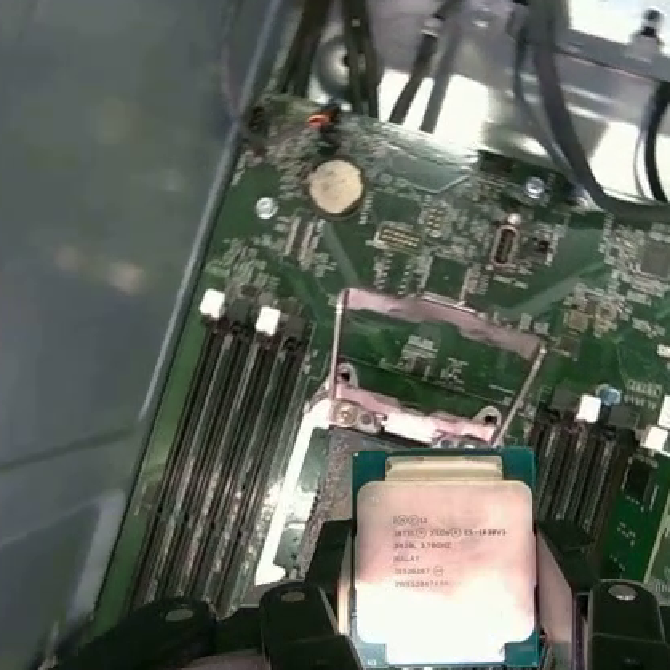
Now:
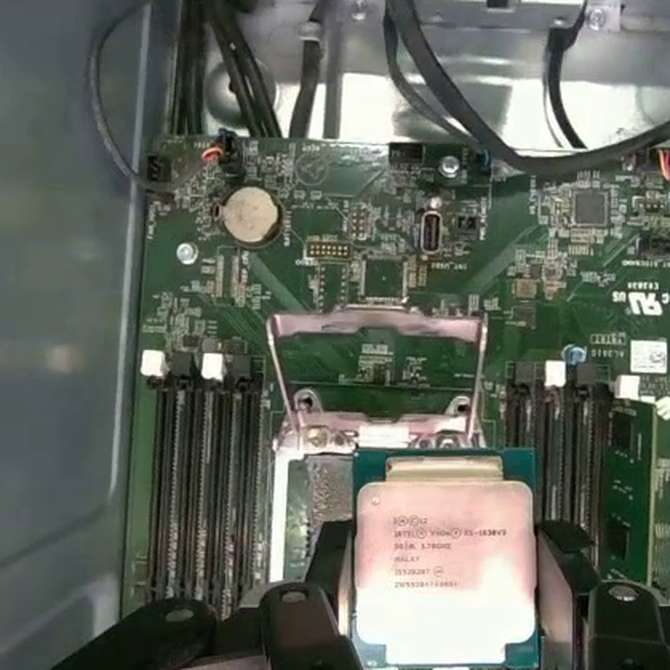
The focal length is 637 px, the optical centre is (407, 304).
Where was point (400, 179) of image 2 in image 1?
[484, 188]
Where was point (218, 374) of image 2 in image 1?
[270, 329]
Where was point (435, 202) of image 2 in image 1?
[514, 218]
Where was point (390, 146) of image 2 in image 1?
[483, 154]
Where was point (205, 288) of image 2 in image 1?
[275, 245]
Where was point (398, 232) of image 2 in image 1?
[470, 238]
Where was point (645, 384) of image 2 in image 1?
[668, 440]
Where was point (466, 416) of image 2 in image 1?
[493, 427]
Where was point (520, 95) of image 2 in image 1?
[614, 136]
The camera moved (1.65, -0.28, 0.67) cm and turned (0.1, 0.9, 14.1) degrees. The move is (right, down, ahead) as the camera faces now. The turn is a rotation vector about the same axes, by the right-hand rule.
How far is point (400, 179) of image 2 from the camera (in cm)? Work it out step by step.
Match in image 1: (484, 188)
Lens distortion: small
With the camera's turn undone = (484, 188) rotated by (-0.1, -0.9, -14.1) degrees = (444, 175)
Disparity in x = 444 - 400 = 44 px
Pixels from centre = 444 - 407 = 37 px
Depth = (focal length * move right - pixels from centre * move ahead) / disparity = (637 * 1.65 - 37 * 0.67) / 44 = (1051.05 - 24.79) / 44 = 1026.26 / 44 = 23.3 cm
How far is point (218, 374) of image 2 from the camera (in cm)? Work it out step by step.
Match in image 1: (270, 329)
Lens distortion: small
With the camera's turn undone = (270, 329) rotated by (-0.1, -0.9, -14.1) degrees = (270, 364)
Disparity in x = 270 - 218 = 52 px
Pixels from centre = 270 - 407 = -137 px
Depth = (focal length * move right - pixels from centre * move ahead) / disparity = (637 * 1.65 - (-137) * 0.67) / 52 = (1051.05 - (-91.79)) / 52 = 1142.84 / 52 = 22.0 cm
